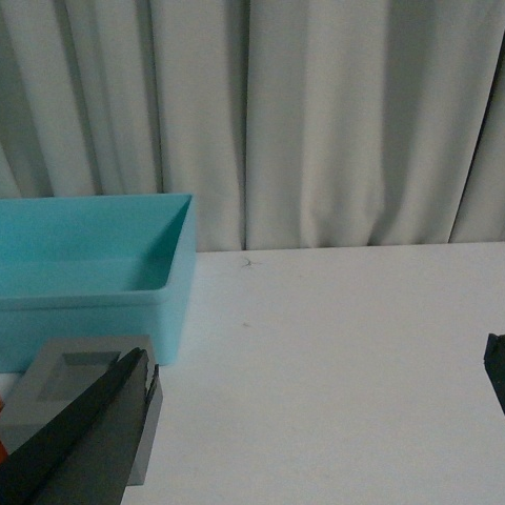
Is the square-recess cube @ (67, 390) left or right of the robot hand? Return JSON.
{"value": "left"}
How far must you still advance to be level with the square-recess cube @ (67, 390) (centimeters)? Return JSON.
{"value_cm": 16.5}
